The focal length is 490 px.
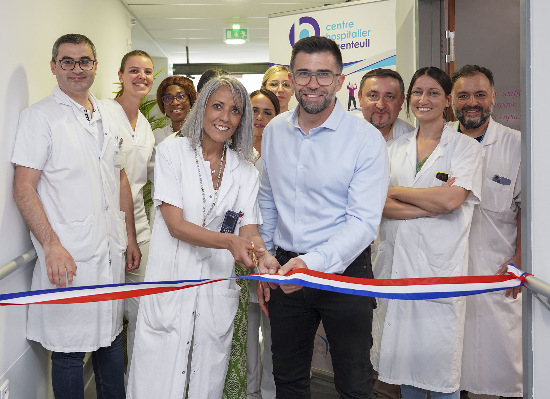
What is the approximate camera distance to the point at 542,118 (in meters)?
1.78

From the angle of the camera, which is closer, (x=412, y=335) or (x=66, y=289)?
(x=66, y=289)

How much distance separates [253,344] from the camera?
3.06 metres

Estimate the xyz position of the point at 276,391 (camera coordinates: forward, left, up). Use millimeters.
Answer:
(2305, -8, -906)

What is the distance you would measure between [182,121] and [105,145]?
3.79ft

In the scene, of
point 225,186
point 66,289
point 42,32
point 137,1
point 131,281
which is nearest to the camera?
point 66,289

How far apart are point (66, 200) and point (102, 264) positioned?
383mm

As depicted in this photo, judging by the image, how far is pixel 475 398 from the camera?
326 centimetres

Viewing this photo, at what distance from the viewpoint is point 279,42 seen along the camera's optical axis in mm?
4352

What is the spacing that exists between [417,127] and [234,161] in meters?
1.15

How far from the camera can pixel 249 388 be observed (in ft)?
10.1

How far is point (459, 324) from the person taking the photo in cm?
257

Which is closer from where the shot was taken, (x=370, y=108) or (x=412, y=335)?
(x=412, y=335)

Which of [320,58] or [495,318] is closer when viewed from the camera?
[320,58]

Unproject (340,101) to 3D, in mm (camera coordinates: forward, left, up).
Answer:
(4160, -557, 840)

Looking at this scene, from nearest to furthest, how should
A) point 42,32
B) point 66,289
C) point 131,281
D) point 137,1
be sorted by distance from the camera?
point 66,289
point 42,32
point 131,281
point 137,1

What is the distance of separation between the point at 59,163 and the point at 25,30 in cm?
76

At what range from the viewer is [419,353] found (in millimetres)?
2588

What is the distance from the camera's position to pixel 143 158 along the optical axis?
3342 millimetres

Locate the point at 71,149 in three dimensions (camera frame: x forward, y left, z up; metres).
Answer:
(2.47, 1.03, 0.26)

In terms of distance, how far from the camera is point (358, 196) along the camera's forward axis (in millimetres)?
2135

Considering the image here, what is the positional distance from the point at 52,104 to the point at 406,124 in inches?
85.3

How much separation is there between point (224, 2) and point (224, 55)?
4074 millimetres
